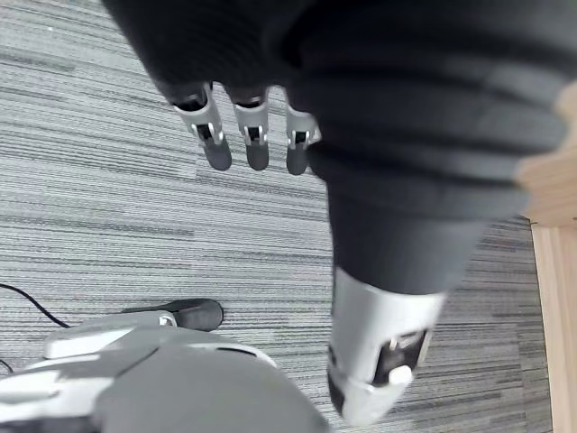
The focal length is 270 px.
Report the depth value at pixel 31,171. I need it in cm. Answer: About 49.6 cm.
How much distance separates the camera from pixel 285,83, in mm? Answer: About 51 mm.
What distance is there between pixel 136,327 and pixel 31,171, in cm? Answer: About 44.5 cm.
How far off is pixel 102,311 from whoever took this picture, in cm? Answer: About 49.7 cm.
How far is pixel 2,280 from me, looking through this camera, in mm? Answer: About 457 mm.
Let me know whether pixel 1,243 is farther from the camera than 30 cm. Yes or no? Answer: Yes.
